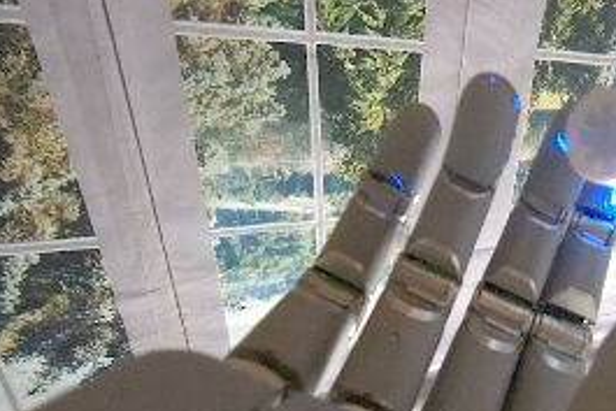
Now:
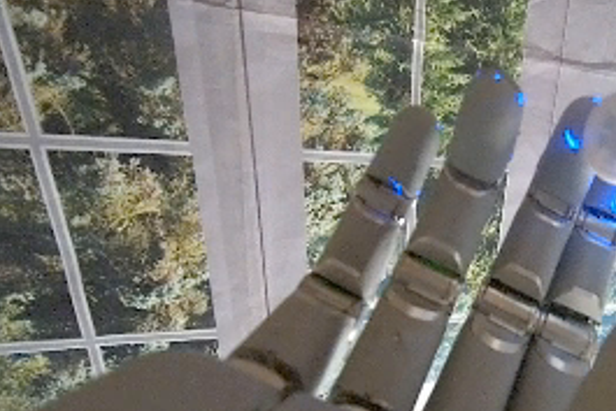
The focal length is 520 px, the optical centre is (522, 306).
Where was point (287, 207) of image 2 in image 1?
[161, 92]
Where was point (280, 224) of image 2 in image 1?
[155, 112]
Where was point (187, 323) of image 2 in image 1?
[58, 232]
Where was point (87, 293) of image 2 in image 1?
out of view
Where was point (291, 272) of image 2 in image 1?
[180, 169]
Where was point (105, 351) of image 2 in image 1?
out of view
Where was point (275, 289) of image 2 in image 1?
[162, 190]
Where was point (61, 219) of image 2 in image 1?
out of view
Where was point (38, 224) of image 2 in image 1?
out of view
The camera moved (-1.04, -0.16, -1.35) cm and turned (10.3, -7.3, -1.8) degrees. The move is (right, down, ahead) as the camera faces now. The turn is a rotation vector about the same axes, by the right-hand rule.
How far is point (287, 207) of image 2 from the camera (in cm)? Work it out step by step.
Same point in image 1: (161, 92)
Lens distortion: small, but non-square pixels can throw off triangulation
Depth ≈ 55.4 cm
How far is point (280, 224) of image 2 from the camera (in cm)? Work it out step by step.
Same point in image 1: (155, 112)
Lens distortion: small, but non-square pixels can throw off triangulation
Depth ≈ 56.0 cm
